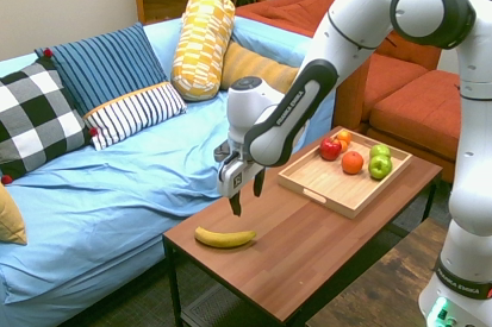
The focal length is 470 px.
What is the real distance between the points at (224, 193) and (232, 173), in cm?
5.6
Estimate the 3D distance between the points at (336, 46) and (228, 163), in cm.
36.2
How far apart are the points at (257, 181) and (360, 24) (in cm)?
53.0
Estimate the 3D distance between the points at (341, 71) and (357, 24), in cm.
8.9
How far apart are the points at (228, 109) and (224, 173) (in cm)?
14.0
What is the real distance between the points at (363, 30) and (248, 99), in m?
0.29
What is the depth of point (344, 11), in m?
0.78
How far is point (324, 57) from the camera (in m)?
0.83
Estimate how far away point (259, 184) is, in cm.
121.6
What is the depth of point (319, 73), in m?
0.83
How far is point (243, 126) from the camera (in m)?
1.02
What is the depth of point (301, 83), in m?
0.85
